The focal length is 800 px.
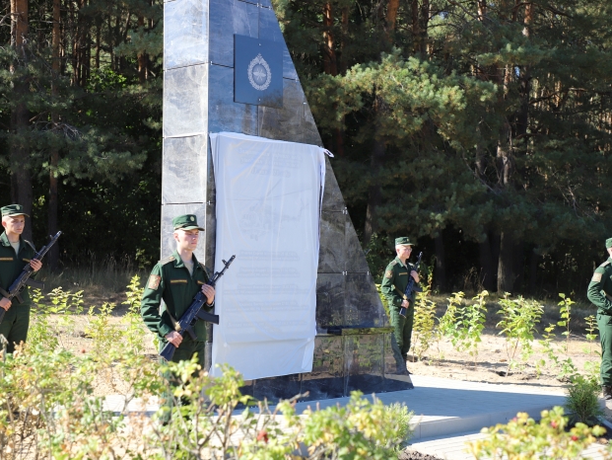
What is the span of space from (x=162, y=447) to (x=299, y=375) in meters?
3.93

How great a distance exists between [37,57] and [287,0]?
5488mm

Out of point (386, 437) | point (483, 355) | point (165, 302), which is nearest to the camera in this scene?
point (386, 437)

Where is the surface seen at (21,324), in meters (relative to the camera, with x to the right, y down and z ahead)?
(-2.51, 0.83, 7.07)

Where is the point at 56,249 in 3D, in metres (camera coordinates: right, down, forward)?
(-6.20, 0.48, 19.93)

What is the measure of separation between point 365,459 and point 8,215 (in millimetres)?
4916

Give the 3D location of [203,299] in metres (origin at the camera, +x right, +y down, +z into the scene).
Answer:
(-0.75, 0.51, 5.89)

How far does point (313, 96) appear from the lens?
17.4 metres

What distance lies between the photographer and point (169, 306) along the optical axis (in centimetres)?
585

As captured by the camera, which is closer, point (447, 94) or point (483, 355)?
point (483, 355)

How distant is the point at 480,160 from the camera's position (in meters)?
23.0

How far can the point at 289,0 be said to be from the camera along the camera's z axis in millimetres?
17265

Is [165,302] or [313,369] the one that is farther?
[313,369]

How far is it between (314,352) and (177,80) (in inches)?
110

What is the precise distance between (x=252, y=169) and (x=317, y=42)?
44.2ft

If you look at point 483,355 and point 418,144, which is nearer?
point 483,355

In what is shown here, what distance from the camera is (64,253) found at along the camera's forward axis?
22.5 m

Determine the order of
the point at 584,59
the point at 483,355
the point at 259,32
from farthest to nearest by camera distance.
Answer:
the point at 584,59
the point at 483,355
the point at 259,32

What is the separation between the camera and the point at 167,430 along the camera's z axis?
3657 mm

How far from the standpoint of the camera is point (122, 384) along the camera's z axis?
27.3ft

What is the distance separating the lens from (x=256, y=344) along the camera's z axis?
7023mm

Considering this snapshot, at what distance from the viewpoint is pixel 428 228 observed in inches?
717

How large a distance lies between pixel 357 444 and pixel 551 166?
63.6ft
